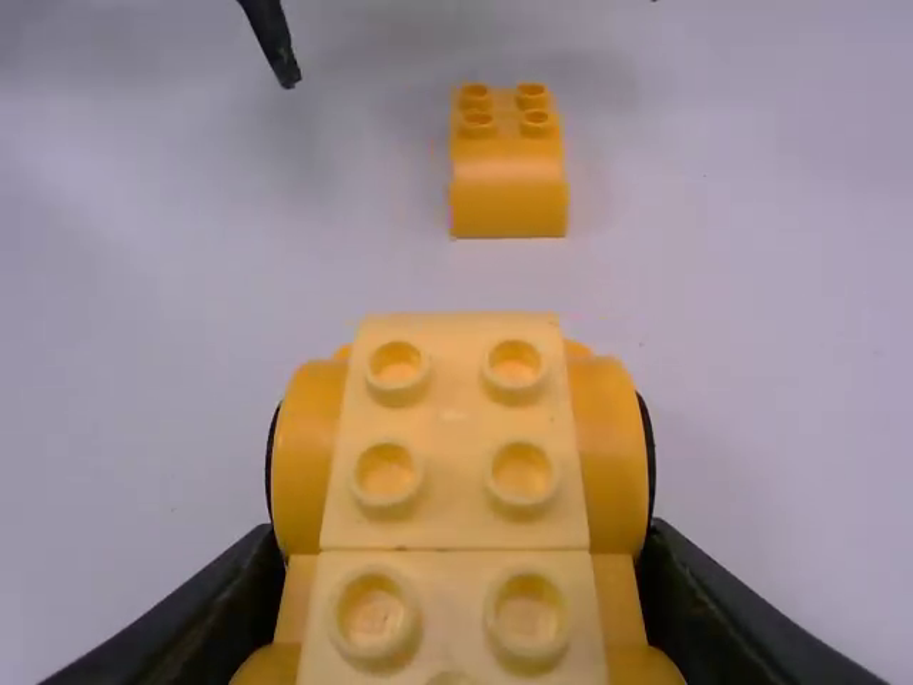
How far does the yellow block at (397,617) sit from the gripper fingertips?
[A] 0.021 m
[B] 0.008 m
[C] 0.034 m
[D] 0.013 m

C

